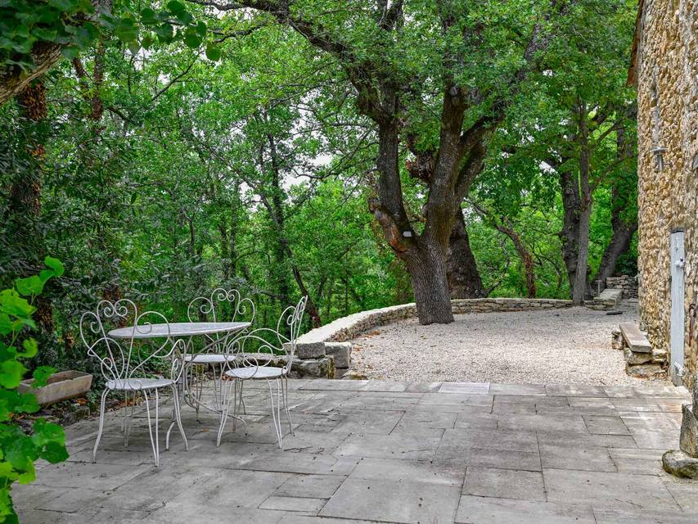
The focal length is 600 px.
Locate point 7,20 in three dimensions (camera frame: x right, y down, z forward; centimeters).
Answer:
(-135, -96, 242)

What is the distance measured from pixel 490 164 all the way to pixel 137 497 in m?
12.2

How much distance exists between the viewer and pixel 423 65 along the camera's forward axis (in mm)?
8380

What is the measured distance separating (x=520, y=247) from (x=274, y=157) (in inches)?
278

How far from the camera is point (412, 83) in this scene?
965 cm

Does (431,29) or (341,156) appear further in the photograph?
(341,156)

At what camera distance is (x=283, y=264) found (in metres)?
14.3

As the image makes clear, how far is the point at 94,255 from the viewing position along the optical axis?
5.13 m

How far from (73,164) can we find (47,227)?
595 mm

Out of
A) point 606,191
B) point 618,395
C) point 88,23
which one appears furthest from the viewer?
point 606,191

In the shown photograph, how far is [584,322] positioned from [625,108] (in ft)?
18.3

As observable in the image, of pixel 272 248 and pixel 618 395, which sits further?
pixel 272 248

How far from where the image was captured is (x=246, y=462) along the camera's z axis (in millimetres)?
3524

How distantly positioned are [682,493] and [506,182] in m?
12.0

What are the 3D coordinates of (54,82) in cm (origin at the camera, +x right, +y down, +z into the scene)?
(-244, -149, 506)

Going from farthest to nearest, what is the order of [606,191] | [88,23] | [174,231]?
[606,191] > [174,231] > [88,23]

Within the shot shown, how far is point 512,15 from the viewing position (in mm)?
8190

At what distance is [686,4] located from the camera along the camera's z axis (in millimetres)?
4350

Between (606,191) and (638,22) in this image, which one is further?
(606,191)

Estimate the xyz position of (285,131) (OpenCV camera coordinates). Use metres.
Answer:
(-1.39, -2.88, 13.29)

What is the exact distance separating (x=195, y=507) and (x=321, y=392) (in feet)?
8.28

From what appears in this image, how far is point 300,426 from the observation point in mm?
4261

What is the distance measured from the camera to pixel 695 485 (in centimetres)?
292
